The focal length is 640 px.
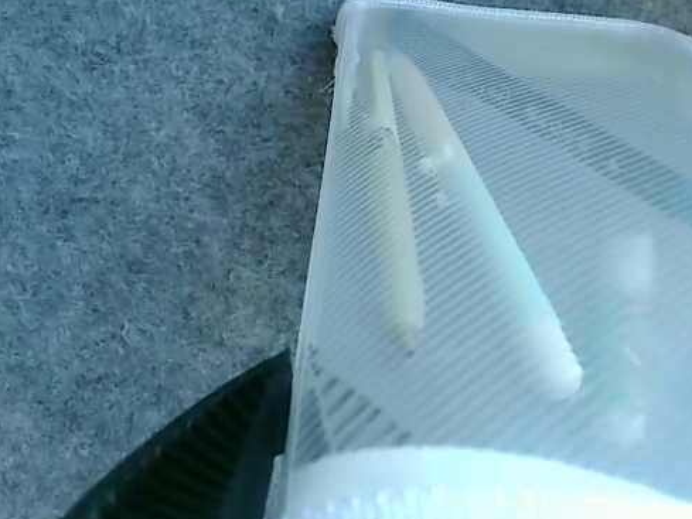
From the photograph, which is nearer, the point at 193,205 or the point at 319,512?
the point at 319,512

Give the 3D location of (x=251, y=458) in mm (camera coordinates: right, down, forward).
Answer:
(-16, 34, 107)

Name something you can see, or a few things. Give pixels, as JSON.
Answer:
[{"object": "translucent mesh pouch", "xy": [653, 195]}]

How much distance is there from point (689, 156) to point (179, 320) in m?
0.220

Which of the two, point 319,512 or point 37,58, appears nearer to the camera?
point 319,512

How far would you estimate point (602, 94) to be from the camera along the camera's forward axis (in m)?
0.275

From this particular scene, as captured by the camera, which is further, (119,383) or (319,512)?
(119,383)

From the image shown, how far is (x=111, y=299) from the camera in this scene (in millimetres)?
271

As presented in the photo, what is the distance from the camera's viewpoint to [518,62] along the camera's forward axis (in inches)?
10.88

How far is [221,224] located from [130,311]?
55 mm

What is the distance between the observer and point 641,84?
0.279 meters

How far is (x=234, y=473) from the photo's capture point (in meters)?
0.101

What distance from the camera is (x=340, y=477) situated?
0.330 feet

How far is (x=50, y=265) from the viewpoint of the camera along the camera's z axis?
0.268 m

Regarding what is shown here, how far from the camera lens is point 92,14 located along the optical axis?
26.5 cm

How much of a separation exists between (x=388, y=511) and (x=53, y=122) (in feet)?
0.769

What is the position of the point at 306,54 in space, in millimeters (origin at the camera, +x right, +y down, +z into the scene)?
(-17, -87, 276)

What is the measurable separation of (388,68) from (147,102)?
0.102m
